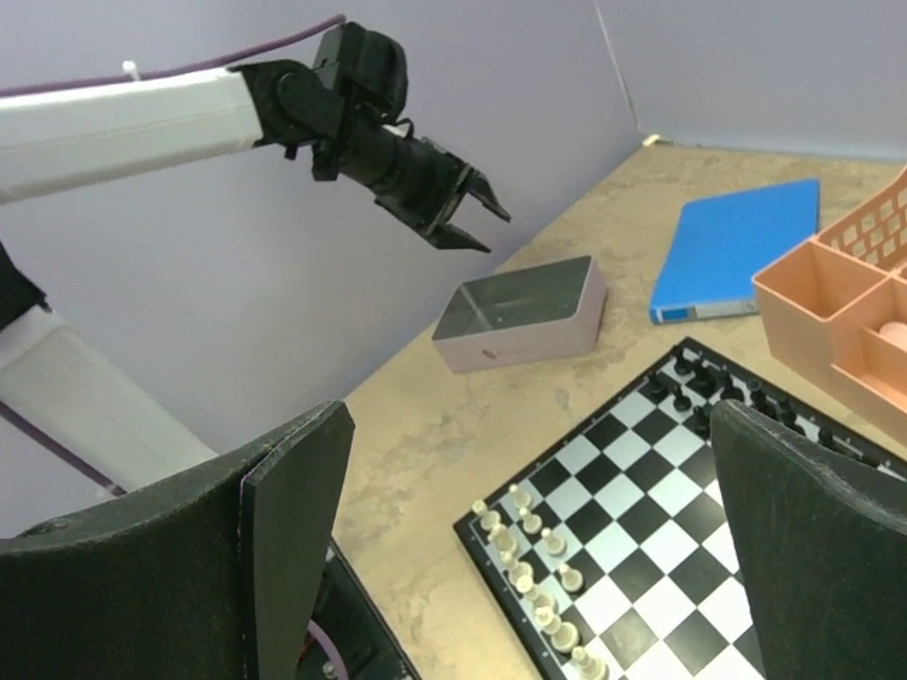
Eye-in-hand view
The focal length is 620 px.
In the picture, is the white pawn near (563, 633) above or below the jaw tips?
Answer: In the picture, the white pawn near (563, 633) is below the jaw tips.
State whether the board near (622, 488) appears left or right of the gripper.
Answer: Right!
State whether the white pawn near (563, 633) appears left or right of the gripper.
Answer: Right!
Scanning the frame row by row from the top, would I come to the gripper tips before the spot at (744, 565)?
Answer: Yes.
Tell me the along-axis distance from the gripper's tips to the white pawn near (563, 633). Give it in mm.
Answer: 30 mm.
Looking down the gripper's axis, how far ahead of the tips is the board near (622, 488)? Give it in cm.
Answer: Roughly 14.1 cm ahead of the tips.
